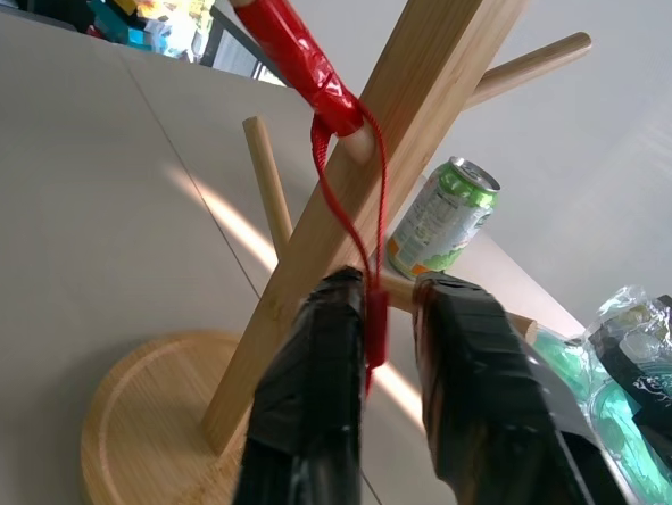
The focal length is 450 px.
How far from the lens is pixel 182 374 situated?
213 mm

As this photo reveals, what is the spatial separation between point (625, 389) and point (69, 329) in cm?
28.1

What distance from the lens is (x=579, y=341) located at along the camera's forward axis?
0.27 meters

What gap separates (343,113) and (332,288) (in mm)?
41

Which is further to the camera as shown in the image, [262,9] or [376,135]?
[376,135]

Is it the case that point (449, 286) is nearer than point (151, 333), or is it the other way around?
point (449, 286)

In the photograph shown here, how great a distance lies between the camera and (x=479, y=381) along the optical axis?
63 mm

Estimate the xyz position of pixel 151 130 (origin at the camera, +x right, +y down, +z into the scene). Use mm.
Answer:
(-161, -107, 390)

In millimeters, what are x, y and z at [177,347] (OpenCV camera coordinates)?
(-79, 47, 224)

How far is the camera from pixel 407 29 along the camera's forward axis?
11.5 centimetres

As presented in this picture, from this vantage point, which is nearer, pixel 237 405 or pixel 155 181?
pixel 237 405

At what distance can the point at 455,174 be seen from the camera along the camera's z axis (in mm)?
386

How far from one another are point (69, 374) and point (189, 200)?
0.17 metres

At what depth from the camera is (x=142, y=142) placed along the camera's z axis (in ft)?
1.21

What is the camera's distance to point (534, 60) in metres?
0.15

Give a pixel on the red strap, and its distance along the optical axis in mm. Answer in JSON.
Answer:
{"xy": [346, 192], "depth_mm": 134}

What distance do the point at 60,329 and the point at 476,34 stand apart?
213 millimetres

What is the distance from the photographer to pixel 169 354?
0.721ft
